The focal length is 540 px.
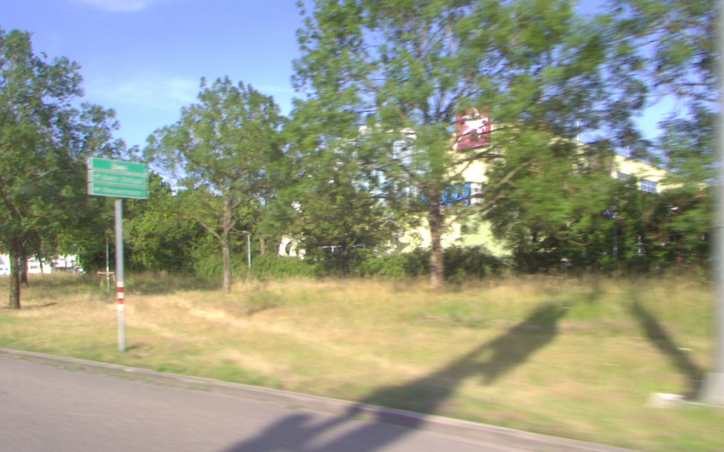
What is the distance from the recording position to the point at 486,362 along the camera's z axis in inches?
316

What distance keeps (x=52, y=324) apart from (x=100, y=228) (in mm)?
20680

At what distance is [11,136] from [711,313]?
59.7 feet

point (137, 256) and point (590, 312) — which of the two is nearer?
point (590, 312)

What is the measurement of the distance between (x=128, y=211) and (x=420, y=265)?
15224 mm

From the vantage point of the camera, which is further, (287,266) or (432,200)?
(287,266)

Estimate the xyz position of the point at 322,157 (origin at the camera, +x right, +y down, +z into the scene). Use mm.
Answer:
(-1055, -1733, 14608)

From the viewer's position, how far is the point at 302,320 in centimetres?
1275

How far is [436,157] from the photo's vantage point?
1275cm

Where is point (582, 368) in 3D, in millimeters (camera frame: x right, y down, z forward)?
(3055, 1910, 7377)

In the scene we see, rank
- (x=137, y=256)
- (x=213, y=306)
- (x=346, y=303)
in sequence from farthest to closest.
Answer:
(x=137, y=256)
(x=213, y=306)
(x=346, y=303)

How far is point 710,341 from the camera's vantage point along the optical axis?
8.60 metres

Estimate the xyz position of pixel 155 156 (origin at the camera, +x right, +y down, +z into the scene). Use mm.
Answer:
(-8083, -2568, 21307)

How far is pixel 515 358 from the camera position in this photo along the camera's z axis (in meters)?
8.28

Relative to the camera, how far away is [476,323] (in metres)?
10.9

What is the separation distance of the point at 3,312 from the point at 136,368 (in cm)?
1317

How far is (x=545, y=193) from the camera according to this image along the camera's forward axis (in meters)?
12.5

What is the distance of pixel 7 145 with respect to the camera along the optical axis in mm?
18595

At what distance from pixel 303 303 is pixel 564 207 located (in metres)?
7.20

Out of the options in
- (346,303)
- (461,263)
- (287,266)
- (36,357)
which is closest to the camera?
(36,357)

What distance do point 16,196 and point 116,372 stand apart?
1117cm

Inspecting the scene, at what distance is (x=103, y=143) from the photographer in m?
19.4

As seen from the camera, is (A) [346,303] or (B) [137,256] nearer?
(A) [346,303]
